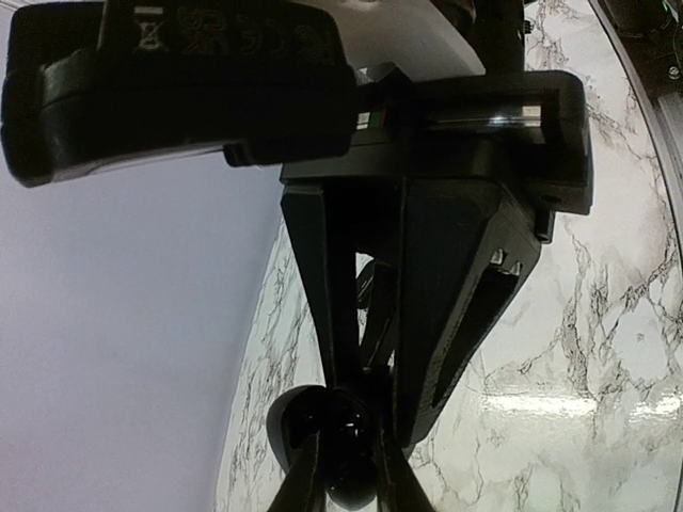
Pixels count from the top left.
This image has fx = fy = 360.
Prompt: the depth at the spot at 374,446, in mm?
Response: 90 mm

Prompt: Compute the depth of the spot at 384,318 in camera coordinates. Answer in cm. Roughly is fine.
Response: 13 cm

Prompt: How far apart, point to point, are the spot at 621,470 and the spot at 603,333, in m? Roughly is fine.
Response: 0.10 m

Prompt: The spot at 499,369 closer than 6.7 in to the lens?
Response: no

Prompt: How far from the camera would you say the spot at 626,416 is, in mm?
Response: 175 mm

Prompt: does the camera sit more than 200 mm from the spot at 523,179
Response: no

